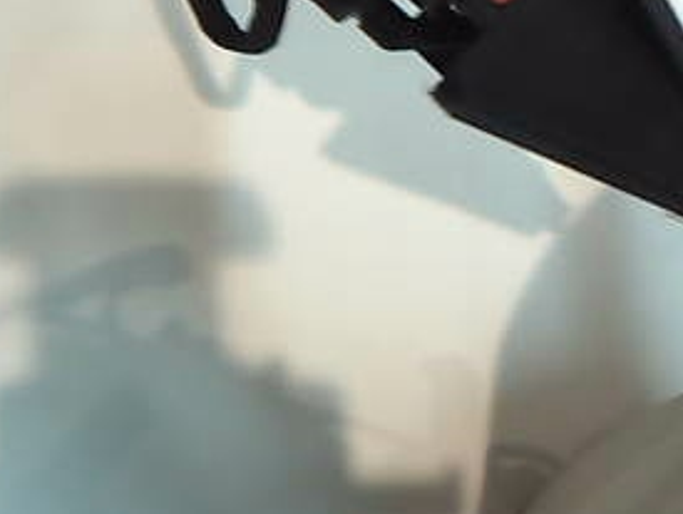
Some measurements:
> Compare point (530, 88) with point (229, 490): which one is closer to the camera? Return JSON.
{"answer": "point (530, 88)"}
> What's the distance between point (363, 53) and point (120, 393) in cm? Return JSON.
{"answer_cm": 17}
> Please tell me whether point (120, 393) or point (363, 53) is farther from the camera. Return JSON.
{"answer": "point (363, 53)"}
